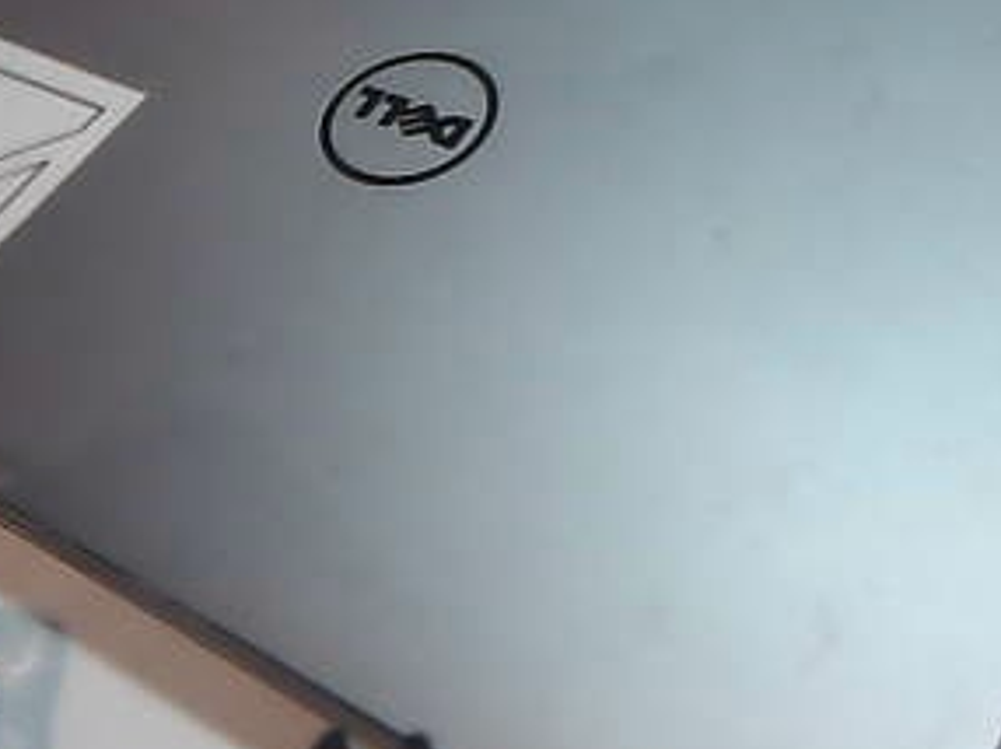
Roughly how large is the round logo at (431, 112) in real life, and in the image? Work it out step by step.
Actual size ≈ 4.0 cm
Edges: (325, 148), (497, 91)
Size in the image = √((497 − 325)² + (148 − 91)²) = 181 px
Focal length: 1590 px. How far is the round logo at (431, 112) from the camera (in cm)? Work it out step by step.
Distance from the camera = focal length × actual size ÷ size in the image = 1590 × 4.0 ÷ 181 = 35.1 cm
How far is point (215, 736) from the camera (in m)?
0.281
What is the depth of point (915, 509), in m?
0.261
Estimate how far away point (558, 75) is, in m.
0.346
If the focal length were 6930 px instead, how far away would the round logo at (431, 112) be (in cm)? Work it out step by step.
Distance from the camera = focal length × actual size ÷ size in the image = 6930 × 4.0 ÷ 181 = 153.1 cm
